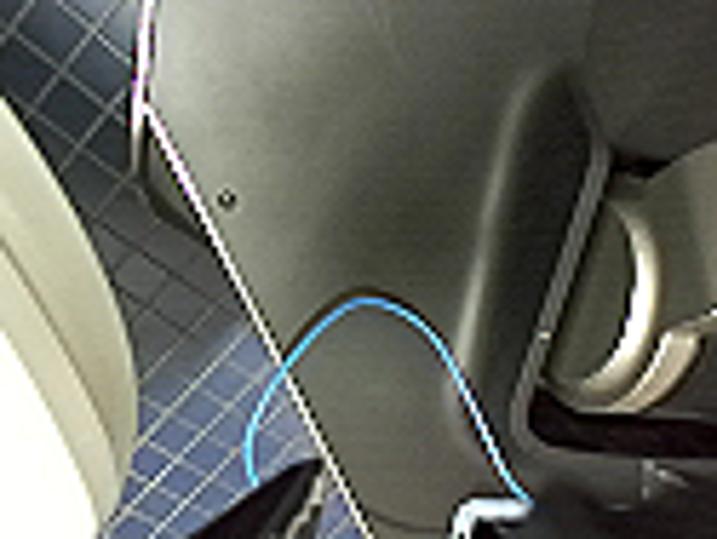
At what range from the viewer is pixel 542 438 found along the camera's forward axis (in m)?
0.31

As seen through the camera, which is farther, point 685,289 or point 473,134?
point 473,134

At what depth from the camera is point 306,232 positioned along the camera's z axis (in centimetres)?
28.4

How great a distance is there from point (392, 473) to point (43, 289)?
0.768 ft

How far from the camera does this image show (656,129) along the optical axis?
1.073 ft

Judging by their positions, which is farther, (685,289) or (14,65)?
(14,65)

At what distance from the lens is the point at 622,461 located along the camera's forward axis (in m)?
0.32

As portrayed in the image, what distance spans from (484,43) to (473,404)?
0.21 m

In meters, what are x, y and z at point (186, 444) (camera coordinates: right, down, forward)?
(-0.233, 0.238, 0.702)

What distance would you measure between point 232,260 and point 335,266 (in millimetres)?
56

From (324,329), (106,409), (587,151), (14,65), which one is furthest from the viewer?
(14,65)

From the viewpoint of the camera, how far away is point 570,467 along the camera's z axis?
0.32 meters

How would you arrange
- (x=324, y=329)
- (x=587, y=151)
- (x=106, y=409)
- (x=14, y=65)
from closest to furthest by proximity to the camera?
(x=106, y=409)
(x=587, y=151)
(x=324, y=329)
(x=14, y=65)

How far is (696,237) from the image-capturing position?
0.690 feet

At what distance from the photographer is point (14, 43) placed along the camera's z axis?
515 mm

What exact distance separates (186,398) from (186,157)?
48.9 cm

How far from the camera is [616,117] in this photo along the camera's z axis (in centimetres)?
32.1

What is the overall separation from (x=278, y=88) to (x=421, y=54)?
7.8 centimetres

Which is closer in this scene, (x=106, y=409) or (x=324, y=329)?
(x=106, y=409)

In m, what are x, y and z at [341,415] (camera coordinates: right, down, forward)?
(-0.010, 0.089, 0.310)

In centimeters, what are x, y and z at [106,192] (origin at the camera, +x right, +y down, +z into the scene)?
(-27.4, -8.4, 57.3)

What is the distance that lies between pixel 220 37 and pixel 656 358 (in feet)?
0.84

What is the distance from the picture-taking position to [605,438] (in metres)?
0.32
